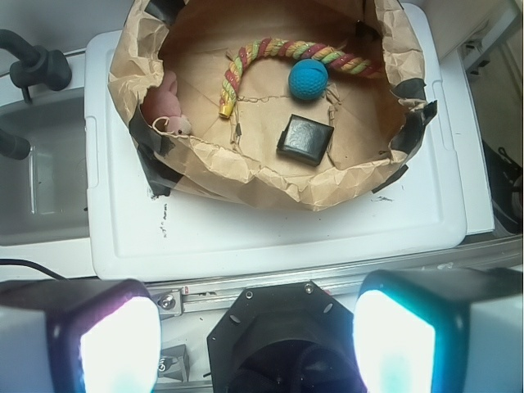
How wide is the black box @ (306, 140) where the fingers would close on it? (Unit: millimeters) 47 millimeters
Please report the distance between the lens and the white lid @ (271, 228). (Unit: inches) 11.4 inches
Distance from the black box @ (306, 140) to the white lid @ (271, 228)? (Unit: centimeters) 9.9 centimeters
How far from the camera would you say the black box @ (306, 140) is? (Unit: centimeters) 27.6 centimeters
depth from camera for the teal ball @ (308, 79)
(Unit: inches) 10.6 inches
